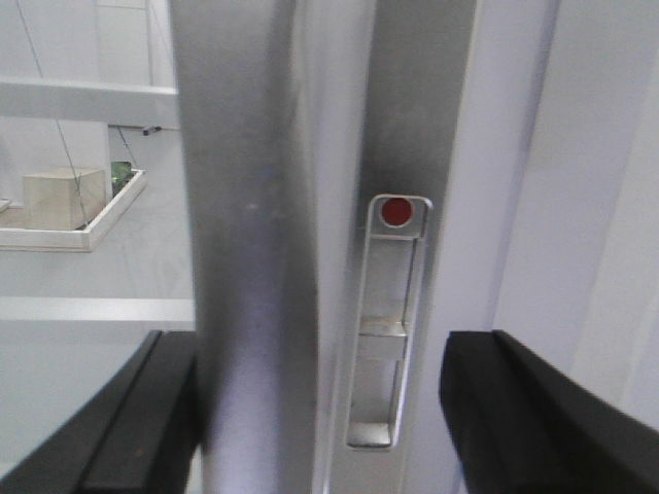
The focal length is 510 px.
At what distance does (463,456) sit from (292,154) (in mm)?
61

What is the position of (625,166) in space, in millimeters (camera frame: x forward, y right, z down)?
(212, 125, -26)

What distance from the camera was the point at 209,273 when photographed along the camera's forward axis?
82mm

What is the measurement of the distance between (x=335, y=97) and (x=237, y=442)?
153mm

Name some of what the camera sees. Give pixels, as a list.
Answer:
- recessed latch [386, 341]

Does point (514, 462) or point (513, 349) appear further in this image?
point (513, 349)

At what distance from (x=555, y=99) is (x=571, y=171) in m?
0.033

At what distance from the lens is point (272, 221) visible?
8.1cm

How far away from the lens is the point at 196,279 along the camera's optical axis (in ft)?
0.280

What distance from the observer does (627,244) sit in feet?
0.736

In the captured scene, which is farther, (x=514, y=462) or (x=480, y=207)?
(x=480, y=207)

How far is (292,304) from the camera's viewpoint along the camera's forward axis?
84mm

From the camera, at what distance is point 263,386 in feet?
0.283

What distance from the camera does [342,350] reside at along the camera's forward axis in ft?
0.805

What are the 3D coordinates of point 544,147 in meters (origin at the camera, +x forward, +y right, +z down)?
(0.234, 0.100, -0.037)

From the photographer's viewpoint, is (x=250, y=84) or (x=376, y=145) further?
(x=376, y=145)

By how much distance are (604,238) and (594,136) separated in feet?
0.148

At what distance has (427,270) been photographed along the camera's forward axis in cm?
22.9
